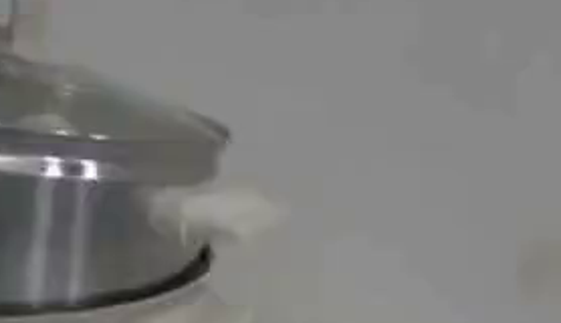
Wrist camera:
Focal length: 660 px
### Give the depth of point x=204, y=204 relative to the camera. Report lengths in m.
0.309

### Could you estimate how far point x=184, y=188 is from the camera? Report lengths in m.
0.318

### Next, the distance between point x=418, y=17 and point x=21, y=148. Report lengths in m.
0.462

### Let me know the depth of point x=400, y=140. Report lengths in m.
0.654

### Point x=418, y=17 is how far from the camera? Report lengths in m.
0.639

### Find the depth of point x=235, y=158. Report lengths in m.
0.706

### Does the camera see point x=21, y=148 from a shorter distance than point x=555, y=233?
Yep.

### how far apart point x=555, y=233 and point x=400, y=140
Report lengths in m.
0.176

